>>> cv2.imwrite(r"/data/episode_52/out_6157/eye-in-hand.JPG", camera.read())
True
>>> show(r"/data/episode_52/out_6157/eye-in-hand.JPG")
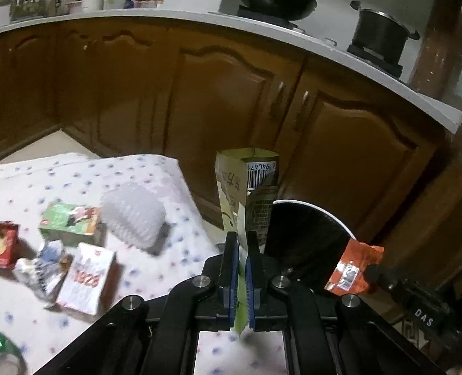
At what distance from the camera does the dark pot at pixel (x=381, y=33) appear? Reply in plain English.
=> Roughly 50.8 centimetres.
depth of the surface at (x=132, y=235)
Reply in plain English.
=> Its depth is about 25.2 centimetres.
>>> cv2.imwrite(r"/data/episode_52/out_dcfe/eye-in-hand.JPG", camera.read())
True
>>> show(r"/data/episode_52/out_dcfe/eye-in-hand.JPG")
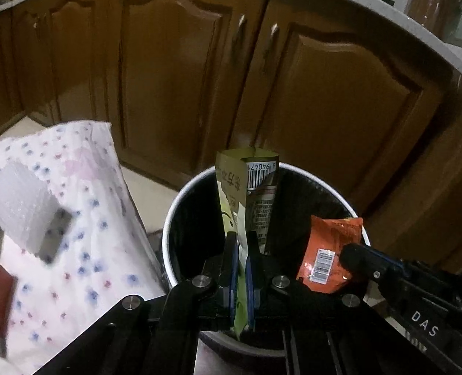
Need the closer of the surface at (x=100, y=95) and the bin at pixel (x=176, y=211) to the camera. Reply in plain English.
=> The bin at pixel (x=176, y=211) is closer to the camera.
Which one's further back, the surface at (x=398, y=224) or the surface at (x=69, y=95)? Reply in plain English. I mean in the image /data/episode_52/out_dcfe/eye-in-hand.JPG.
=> Farther: the surface at (x=69, y=95)
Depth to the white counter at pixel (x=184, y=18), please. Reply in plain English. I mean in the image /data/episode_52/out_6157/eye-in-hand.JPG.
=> Maybe 53.8 centimetres.
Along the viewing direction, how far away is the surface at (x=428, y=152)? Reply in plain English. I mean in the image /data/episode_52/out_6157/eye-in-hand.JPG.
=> The camera is 45.4 centimetres from the surface at (x=428, y=152).
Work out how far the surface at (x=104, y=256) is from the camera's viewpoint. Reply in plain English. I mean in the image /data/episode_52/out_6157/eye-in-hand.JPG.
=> Roughly 21.7 centimetres from the viewpoint.
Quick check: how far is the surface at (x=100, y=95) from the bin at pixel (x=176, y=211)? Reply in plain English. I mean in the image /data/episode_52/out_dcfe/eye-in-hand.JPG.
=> It comes to 70.3 centimetres.
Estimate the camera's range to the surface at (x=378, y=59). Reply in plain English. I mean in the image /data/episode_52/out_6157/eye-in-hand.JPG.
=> It's roughly 56.1 centimetres from the lens.
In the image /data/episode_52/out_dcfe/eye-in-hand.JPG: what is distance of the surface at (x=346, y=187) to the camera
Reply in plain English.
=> The depth is 57.6 centimetres.
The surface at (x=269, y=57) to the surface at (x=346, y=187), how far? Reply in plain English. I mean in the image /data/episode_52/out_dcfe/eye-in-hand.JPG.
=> About 39.7 centimetres, straight-line.
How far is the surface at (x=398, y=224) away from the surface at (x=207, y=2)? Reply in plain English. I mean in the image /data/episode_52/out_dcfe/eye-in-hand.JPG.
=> I'd say 73.9 centimetres.
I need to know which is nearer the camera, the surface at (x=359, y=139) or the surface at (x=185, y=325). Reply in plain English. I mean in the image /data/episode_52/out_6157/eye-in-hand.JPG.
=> It's the surface at (x=185, y=325).
